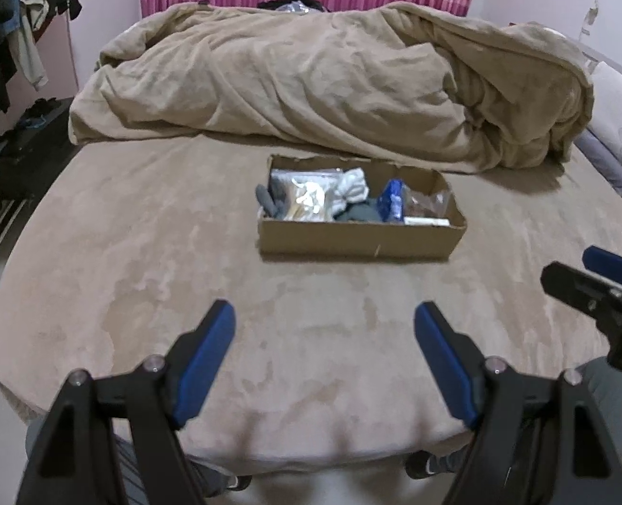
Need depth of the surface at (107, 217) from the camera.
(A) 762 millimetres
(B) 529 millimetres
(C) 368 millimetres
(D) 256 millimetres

(C) 368 millimetres

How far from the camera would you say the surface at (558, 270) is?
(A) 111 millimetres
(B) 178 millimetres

(A) 111 millimetres

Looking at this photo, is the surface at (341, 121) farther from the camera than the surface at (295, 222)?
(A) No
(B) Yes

(B) Yes

